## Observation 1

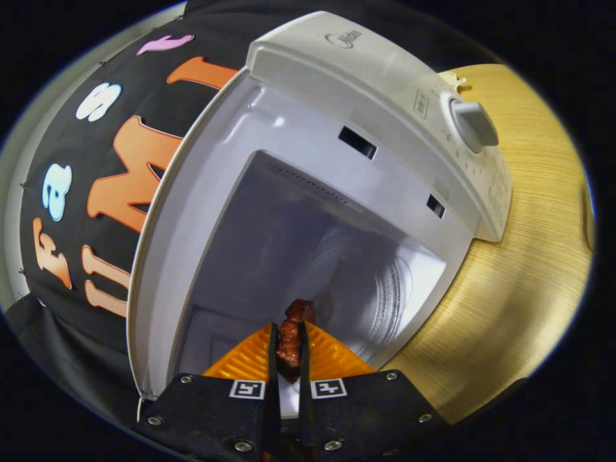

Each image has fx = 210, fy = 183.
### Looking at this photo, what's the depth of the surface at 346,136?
Around 0.09 m

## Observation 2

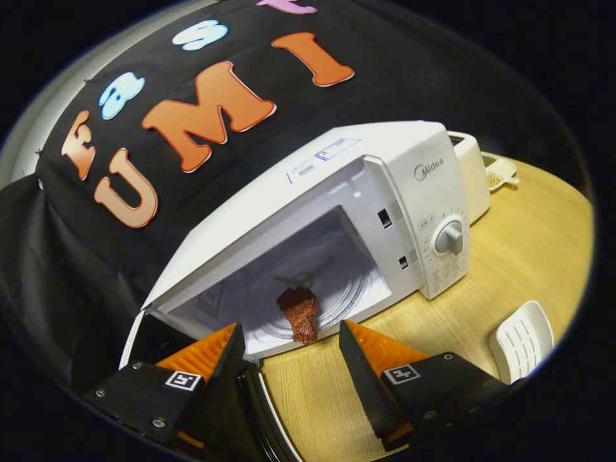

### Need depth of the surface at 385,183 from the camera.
Around 0.15 m

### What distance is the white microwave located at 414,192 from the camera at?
Around 0.14 m

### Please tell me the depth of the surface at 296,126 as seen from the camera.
Around 0.52 m

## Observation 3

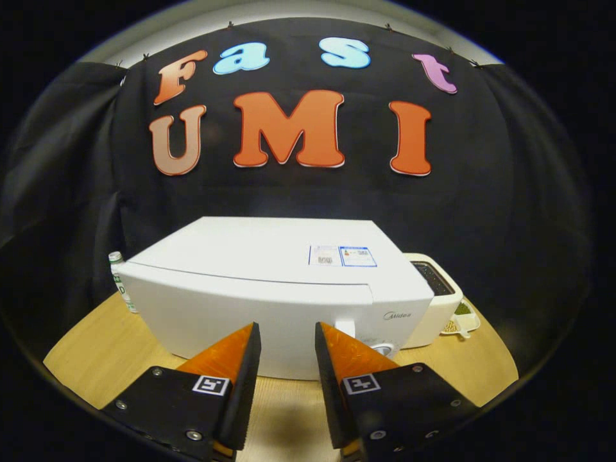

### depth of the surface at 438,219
Around 0.62 m

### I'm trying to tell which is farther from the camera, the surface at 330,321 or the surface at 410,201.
The surface at 410,201

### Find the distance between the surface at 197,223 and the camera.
Around 0.38 m

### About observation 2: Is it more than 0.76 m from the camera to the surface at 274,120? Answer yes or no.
No

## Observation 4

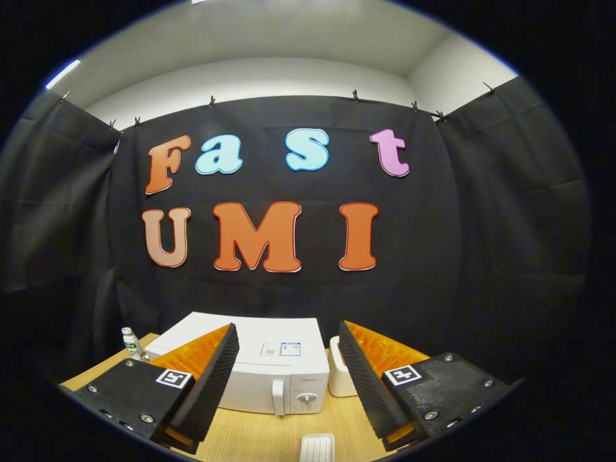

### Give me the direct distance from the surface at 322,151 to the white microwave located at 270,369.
Around 0.85 m

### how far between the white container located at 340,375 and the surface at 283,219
Around 0.61 m

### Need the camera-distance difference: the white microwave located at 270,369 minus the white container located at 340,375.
Around -0.08 m

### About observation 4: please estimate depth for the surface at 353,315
Around 0.76 m

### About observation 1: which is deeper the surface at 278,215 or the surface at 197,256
The surface at 278,215

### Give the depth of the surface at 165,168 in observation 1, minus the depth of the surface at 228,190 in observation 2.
-0.16 m

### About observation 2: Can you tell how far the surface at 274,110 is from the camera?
Around 0.49 m

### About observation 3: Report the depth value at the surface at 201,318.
Around 0.20 m

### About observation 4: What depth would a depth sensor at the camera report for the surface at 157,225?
Around 0.76 m

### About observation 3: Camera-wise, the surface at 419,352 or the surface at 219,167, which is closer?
The surface at 419,352

